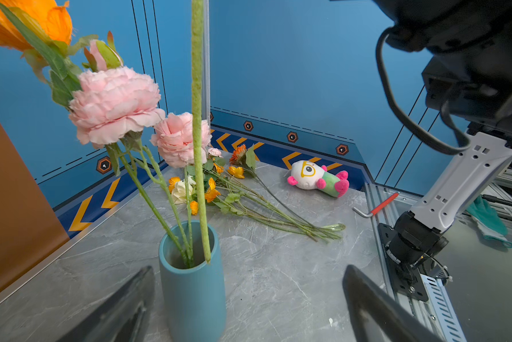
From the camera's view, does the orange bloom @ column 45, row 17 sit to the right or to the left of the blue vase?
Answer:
left
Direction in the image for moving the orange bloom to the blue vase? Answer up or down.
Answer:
down
